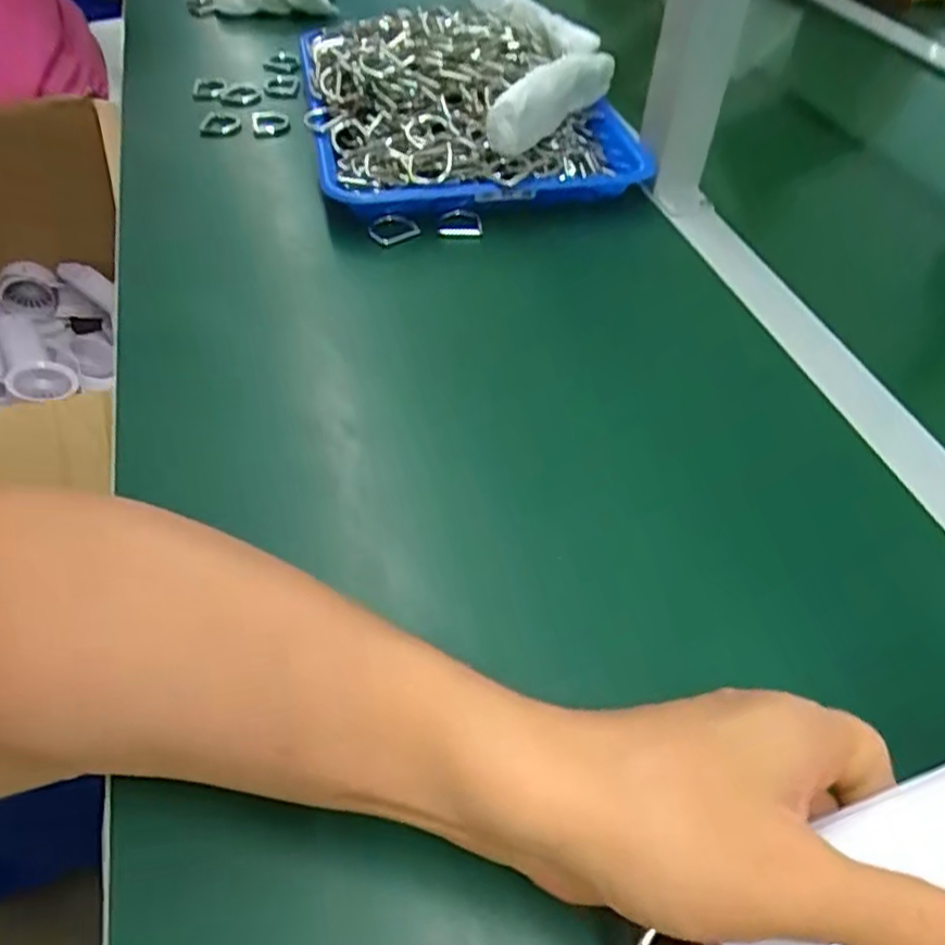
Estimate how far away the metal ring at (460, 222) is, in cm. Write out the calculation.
Edges: (438, 223), (482, 225)
Real size ~ 3.1 cm
Size in pixels = sqrt((482 - 438)**2 + (225 - 223)**2) = 44 px
Focal length ~ 730 px
Distance from the camera = focal length * real size / size in pixels = 730 * 3.1 / 44 = 51.4 cm
